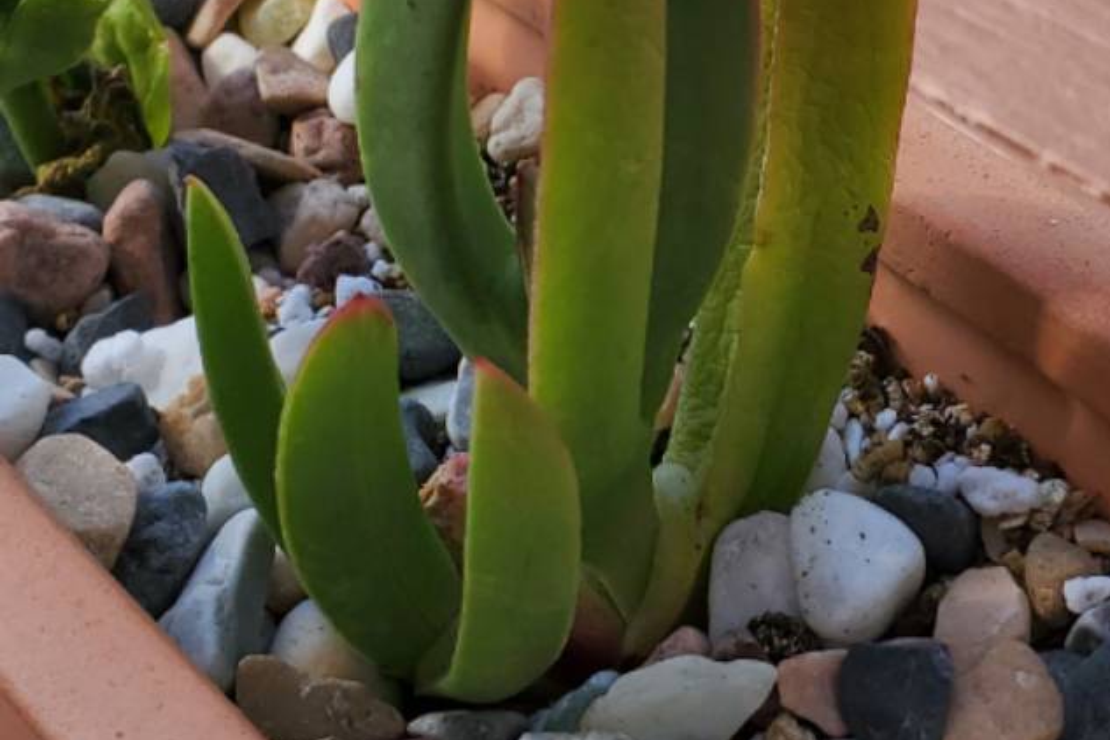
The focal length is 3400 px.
For a two-finger grasp, how wide is the smooth round stone @ (853, 565)? Give it in millimetres. Tell me briefly.
About 14 millimeters.

